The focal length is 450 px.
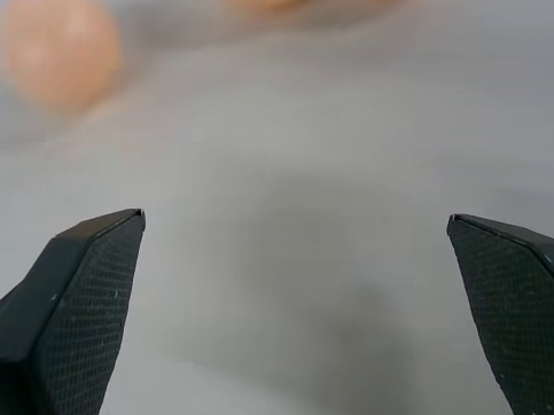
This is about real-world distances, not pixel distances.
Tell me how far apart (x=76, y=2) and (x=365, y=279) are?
5.55 inches

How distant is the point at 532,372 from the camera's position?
7.3 cm

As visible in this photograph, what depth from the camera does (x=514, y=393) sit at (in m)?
0.078

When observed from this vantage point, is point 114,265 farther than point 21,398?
Yes

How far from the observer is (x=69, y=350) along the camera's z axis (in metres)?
0.064

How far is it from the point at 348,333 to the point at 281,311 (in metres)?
0.018

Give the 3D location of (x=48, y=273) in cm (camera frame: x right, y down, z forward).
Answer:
(-3.4, 1.0, 6.6)

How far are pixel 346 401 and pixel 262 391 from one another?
2.0 cm

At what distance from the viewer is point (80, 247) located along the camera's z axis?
2.83 inches

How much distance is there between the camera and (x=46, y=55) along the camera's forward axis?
0.503 ft

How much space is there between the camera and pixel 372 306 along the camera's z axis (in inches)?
4.46

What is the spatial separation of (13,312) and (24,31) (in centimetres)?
13.3

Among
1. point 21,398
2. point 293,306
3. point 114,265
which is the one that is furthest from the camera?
point 293,306

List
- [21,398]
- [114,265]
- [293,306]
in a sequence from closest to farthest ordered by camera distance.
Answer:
[21,398]
[114,265]
[293,306]

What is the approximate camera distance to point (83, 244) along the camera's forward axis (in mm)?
73

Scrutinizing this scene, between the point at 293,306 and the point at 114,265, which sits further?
the point at 293,306

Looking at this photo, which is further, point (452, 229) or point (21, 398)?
point (452, 229)

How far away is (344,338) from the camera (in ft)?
0.367

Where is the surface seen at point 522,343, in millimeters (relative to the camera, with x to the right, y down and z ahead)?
(41, 23, 76)

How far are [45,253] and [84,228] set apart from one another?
0.011 metres

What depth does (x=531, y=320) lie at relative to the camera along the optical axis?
0.073m

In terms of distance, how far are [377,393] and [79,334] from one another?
0.216 ft

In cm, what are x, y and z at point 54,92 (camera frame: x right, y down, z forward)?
(-8.1, -4.2, 16.0)
